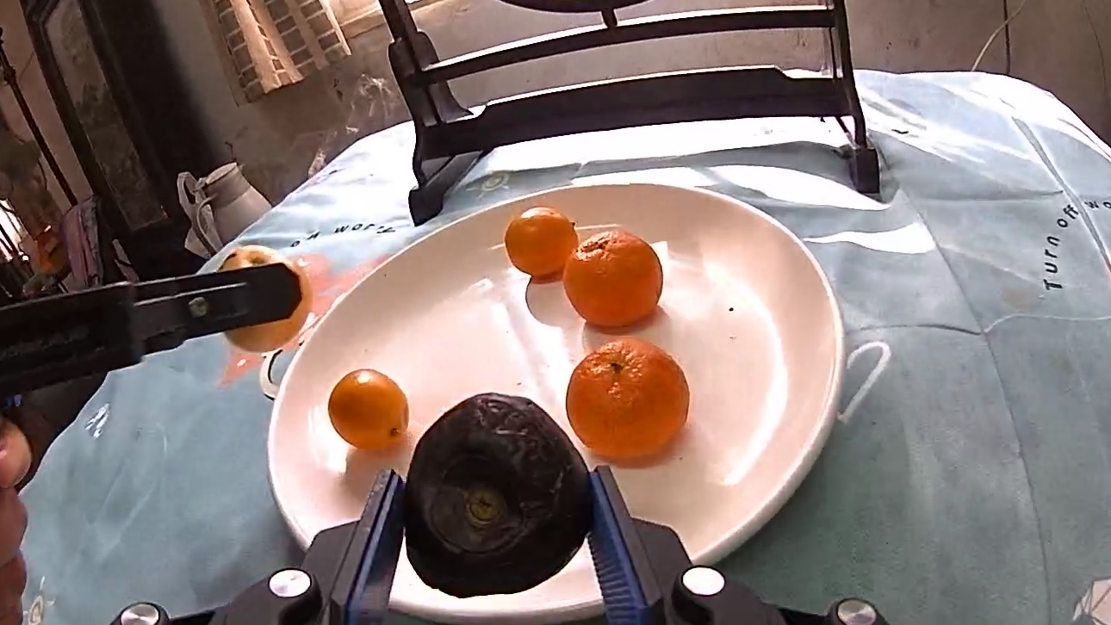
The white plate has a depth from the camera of 29.6 centimetres.
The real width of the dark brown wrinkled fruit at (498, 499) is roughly 4.0 centimetres.
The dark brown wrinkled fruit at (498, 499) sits 10.7 centimetres from the camera.
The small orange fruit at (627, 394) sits 17.2 centimetres from the camera.
